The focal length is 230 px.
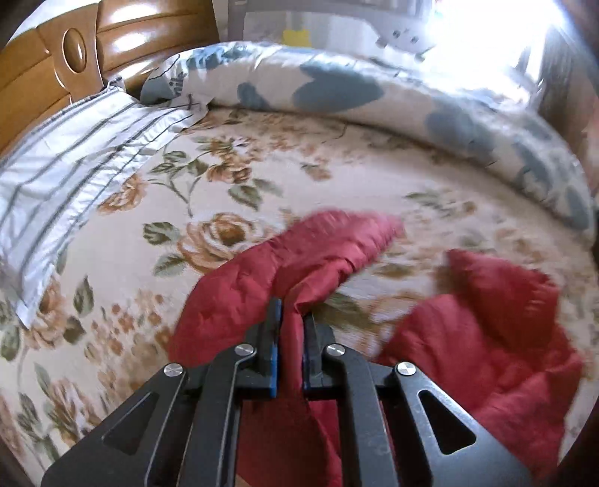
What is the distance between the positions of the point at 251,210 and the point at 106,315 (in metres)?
0.253

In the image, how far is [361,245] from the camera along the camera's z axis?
0.489 feet

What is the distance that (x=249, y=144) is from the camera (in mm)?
444

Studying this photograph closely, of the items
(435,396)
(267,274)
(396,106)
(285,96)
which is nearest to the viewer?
(435,396)

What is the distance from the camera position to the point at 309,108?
510mm

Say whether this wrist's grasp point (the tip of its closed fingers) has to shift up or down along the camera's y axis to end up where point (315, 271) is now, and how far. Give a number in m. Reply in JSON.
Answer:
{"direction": "up", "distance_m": 0.020}

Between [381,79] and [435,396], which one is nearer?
[435,396]

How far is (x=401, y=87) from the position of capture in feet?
1.443

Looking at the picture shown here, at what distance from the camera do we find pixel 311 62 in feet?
1.614

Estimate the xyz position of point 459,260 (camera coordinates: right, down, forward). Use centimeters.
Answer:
(22.4, 2.0, 24.1)

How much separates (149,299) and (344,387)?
25.9 cm

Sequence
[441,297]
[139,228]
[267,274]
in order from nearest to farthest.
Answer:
[267,274] → [441,297] → [139,228]

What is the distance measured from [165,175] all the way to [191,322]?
34.8cm

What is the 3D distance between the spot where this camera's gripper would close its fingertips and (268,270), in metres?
0.033

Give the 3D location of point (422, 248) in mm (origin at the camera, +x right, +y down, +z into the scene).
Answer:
(196, 4, 296)

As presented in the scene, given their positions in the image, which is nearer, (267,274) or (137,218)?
(267,274)

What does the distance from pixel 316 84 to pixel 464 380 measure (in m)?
0.638

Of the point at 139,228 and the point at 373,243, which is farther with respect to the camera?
the point at 139,228

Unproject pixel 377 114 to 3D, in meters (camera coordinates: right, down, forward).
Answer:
(0.218, -0.320, 0.467)

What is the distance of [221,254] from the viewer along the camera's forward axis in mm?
281

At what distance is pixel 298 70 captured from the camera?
0.486 metres

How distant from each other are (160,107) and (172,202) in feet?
1.507

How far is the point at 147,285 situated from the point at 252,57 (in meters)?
0.686

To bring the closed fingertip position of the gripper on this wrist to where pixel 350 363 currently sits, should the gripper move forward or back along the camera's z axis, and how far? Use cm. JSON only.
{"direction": "back", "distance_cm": 6.1}

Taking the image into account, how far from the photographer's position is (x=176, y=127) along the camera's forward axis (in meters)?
0.494

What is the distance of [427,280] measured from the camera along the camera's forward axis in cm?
26.5

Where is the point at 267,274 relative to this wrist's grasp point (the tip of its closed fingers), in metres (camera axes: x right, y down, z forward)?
(-0.013, -0.015, 0.023)
